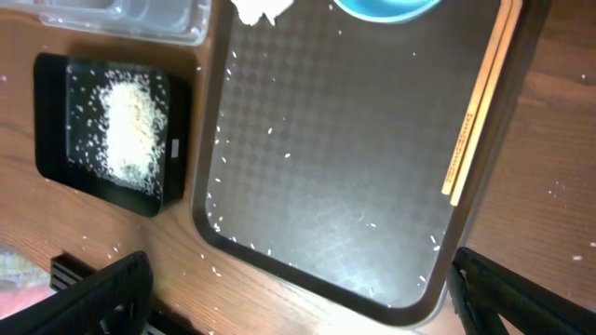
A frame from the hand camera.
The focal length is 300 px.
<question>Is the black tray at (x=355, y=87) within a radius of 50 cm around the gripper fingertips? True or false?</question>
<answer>true</answer>
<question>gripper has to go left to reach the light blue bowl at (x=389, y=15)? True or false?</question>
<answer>false</answer>
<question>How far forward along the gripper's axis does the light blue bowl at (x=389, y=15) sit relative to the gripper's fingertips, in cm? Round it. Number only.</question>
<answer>20</answer>
